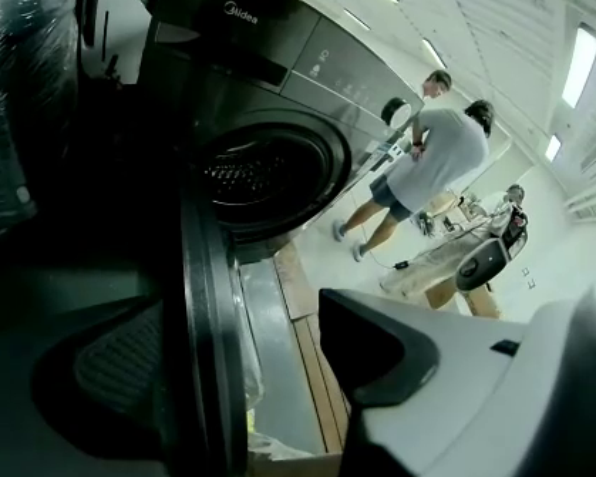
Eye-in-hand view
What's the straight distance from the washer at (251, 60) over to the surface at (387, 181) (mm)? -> 1560
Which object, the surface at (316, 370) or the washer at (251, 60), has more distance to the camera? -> surface at (316, 370)
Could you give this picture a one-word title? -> Laundry
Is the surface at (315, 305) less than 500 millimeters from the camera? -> No.
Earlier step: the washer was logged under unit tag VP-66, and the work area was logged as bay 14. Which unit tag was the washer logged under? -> VP-66
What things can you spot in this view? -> A dark front-loading washing machine, black and white gripper parts, wooden strips, people standing in the background and bright ceiling lights.
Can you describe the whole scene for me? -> A wrist or gripper camera looks at a dark front-loading machine with its round opening showing a perforated drum. Black and white gripper parts fill the lower edge of the view. Behind them, people stand in a bright white room with long ceiling lights.
